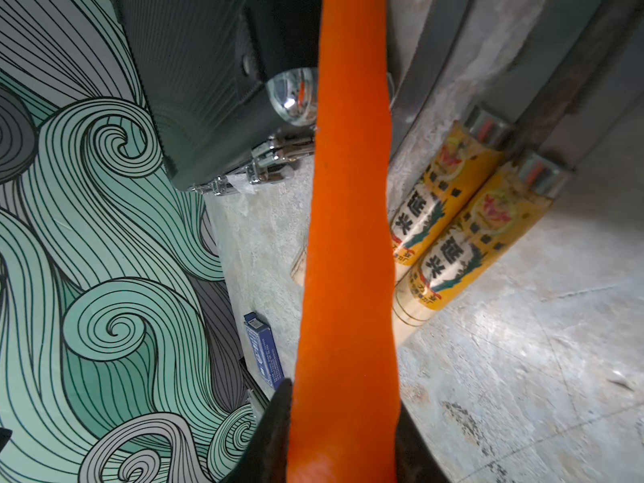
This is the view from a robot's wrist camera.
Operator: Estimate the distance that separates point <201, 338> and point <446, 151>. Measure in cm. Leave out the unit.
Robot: 64
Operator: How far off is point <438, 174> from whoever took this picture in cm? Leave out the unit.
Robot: 11
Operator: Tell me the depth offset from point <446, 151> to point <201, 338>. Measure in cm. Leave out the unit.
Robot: 50
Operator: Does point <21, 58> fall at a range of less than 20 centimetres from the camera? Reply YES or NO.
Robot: NO.
